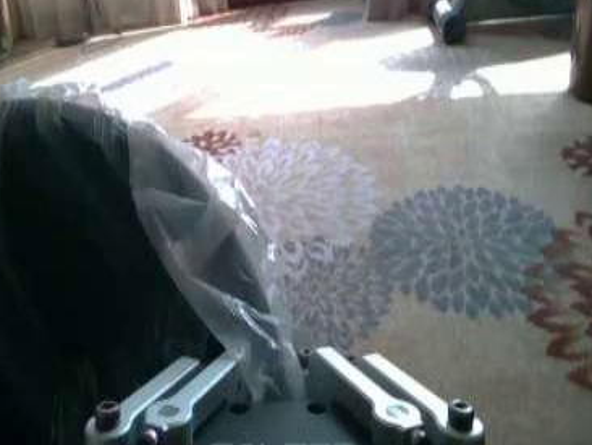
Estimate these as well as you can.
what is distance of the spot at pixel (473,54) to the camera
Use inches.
approximately 74.7in
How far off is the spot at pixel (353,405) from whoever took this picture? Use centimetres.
approximately 14.5cm
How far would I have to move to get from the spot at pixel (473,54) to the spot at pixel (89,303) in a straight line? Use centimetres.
approximately 189.2cm
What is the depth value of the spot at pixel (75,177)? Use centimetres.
approximately 18.9cm
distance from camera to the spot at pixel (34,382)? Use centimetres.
approximately 20.5cm
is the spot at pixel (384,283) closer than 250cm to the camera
yep
